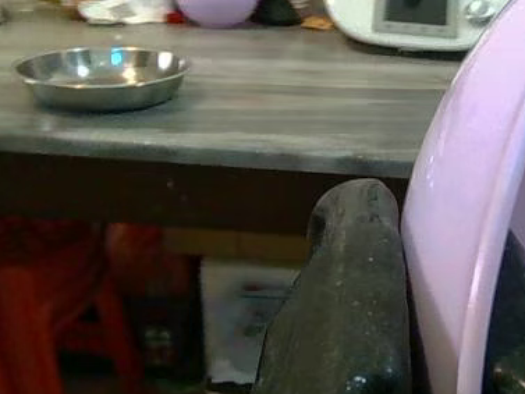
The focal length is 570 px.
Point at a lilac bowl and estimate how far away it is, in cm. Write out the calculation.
Pixel: (213, 3)
Edge pixels: (177, 3), (256, 3)
Span in the image = 256 − 177 = 79 px
True span ≈ 12.6 cm
Depth = focal length × true span / span in the image = 570 × 12.6 / 79 = 90.9 cm
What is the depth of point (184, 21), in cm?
94.9
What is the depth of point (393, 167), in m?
0.456
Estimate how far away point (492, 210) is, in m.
0.059
